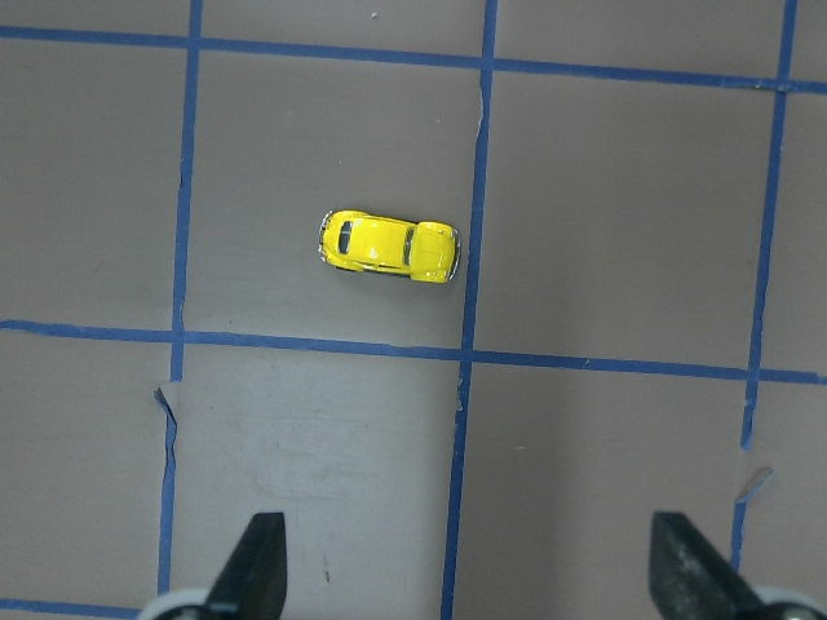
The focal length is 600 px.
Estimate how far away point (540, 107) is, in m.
0.502
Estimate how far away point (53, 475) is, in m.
0.507
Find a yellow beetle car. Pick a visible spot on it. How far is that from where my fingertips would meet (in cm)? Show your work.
Where the fingertips would meet: pixel (463, 526), depth: about 16.0 cm
Yellow beetle car: pixel (357, 239), depth: about 47.5 cm
Forward = object depth - fingertip depth = 47.5 - 16.0 = 31.5 cm
Right of the fingertips: about -6.1 cm
Down from the fingertips: about -11.4 cm
Distance = sqrt(forward^2 + right^2 + down^2) = sqrt(31.5^2 + (-6.1)^2 + (-11.4)^2) = 34.1 cm
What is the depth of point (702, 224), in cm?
50.5
